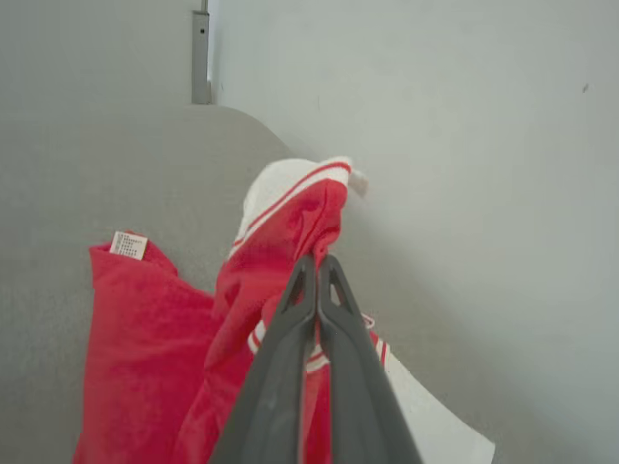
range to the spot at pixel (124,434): 7 inches.
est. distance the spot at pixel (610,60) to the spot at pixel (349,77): 14 inches.
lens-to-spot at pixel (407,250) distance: 21 inches.
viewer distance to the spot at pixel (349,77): 21 inches.
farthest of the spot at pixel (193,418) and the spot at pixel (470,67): The spot at pixel (470,67).
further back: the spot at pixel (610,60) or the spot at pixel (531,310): The spot at pixel (531,310).
